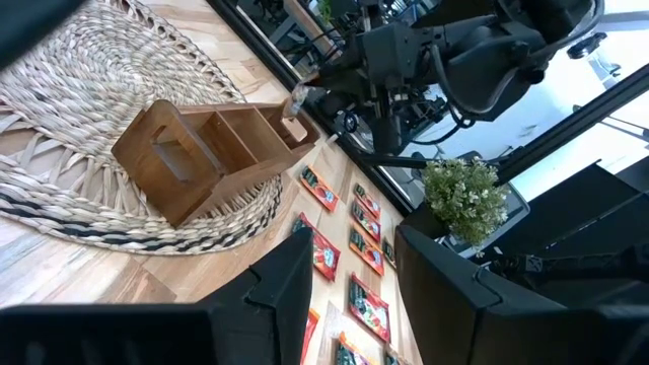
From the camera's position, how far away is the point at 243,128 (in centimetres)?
38.1

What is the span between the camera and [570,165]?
10.717 feet

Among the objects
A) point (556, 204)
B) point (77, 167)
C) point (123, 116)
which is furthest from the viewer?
point (556, 204)

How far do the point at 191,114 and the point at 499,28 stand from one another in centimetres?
27.6

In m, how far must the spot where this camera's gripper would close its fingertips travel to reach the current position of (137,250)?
0.177

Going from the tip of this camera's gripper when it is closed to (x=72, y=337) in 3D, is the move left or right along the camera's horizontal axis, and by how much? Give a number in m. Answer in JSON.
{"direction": "left", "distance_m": 0.038}

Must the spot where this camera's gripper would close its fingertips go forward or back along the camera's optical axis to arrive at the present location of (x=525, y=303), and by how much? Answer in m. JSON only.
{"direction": "back", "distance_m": 0.051}

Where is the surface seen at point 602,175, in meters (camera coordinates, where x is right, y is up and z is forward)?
(1.934, 0.067, 2.272)

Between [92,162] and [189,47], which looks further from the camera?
[189,47]

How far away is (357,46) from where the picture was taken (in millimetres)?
327

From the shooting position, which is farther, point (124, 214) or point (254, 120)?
point (254, 120)

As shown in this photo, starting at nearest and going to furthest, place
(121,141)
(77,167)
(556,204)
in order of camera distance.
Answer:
1. (77,167)
2. (121,141)
3. (556,204)

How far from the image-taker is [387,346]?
15.20 inches

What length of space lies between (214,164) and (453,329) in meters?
0.209

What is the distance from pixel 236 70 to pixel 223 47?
0.199ft

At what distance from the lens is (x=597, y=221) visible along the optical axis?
2048 mm

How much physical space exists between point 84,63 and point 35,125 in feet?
0.313

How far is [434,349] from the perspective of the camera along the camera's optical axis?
0.078m

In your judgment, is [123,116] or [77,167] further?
[123,116]

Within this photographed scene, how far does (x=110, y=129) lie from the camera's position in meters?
0.261

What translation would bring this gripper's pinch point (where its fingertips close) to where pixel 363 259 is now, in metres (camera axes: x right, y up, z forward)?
(0.044, -0.088, 0.368)

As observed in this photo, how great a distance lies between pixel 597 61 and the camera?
154.58 inches

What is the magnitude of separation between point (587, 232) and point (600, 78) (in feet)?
9.934

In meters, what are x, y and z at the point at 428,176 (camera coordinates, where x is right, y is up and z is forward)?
(0.206, 0.017, 0.663)

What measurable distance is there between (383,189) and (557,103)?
4662 mm

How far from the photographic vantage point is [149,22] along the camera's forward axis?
0.415 m

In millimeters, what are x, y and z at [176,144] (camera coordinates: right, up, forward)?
(-111, 30, 243)
